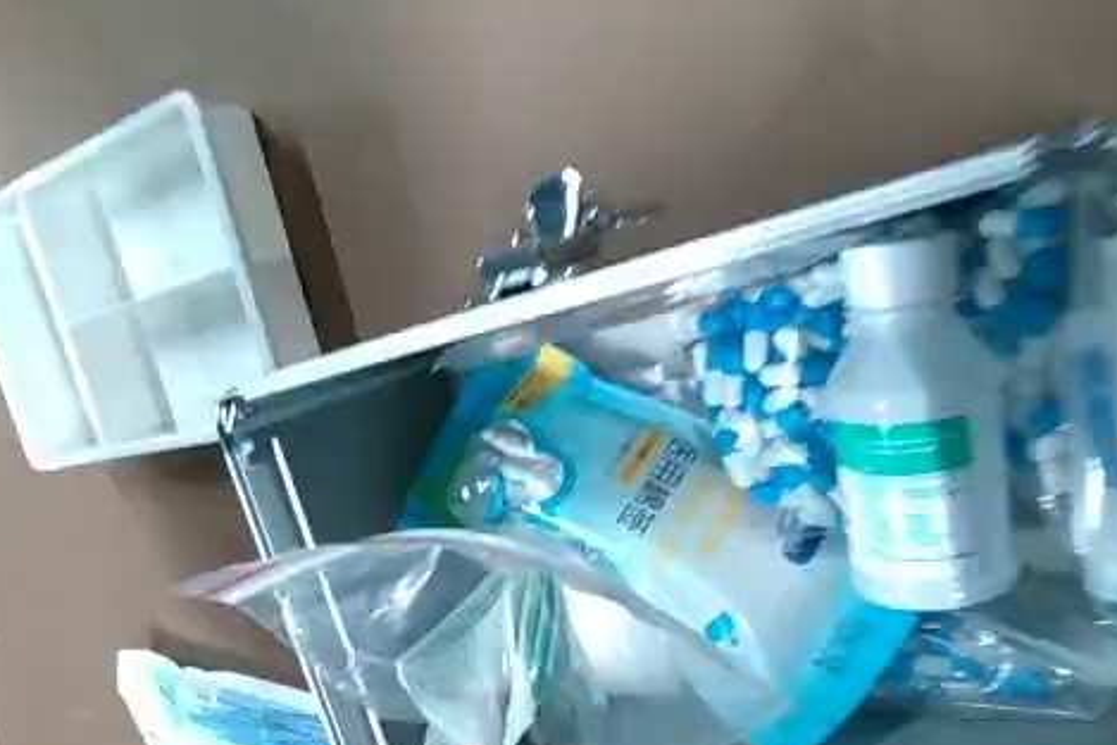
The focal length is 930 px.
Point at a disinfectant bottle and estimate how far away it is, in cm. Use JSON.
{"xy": [918, 391], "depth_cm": 23.6}
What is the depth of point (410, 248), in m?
0.378
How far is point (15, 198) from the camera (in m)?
0.459
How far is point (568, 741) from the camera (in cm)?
13.7
